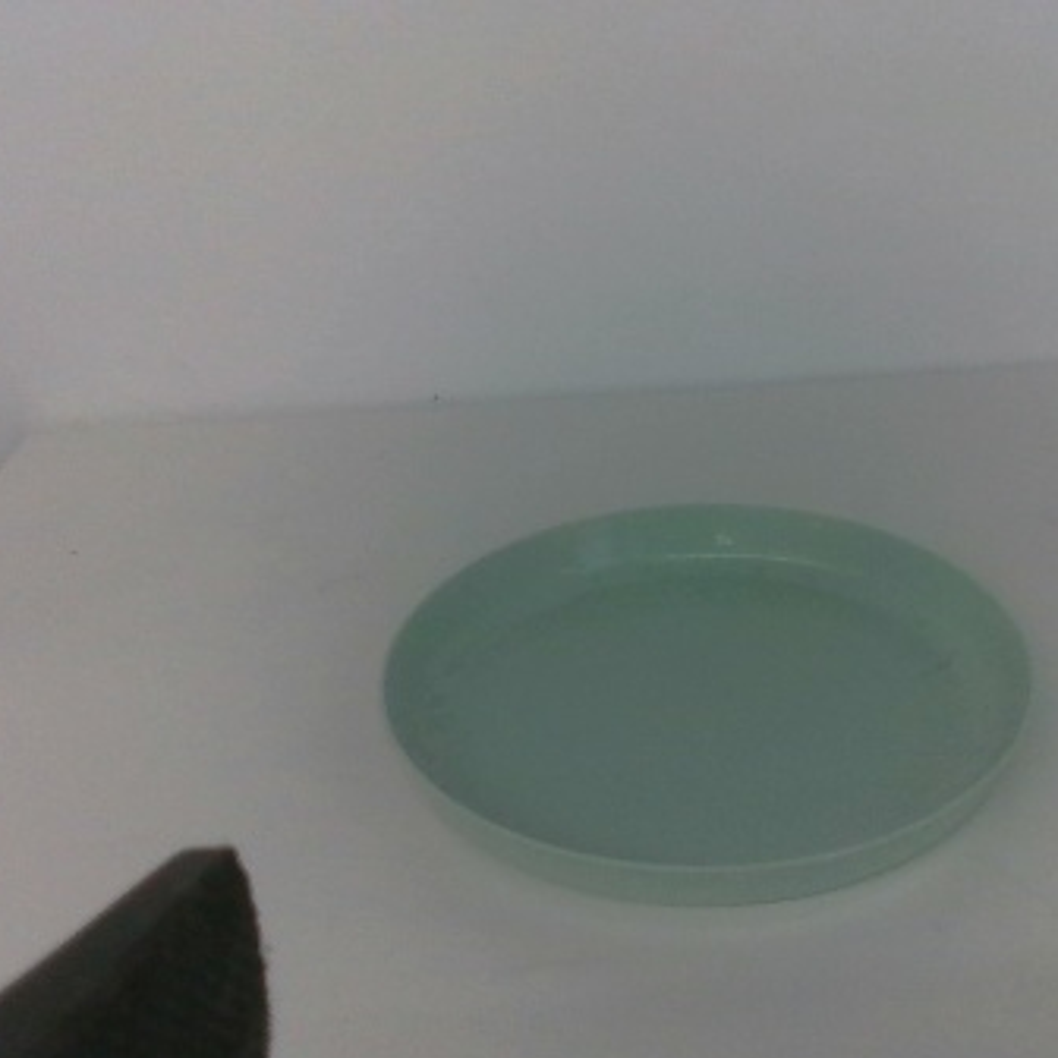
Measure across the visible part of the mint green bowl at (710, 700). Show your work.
Actual span ≈ 18.1 cm
Edge pixels: (385, 705), (1028, 705)
Span in the image = 1028 - 385 = 643 px
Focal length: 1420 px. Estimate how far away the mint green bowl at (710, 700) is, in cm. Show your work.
Distance from the camera = focal length * actual span / span in the image = 1420 * 18.1 / 643 = 40.0 cm
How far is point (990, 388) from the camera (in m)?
0.628
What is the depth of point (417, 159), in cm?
57.6
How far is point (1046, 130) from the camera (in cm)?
59.1
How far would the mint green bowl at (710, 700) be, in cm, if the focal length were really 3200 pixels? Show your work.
Distance from the camera = focal length * actual span / span in the image = 3200 * 18.1 / 643 = 90.1 cm
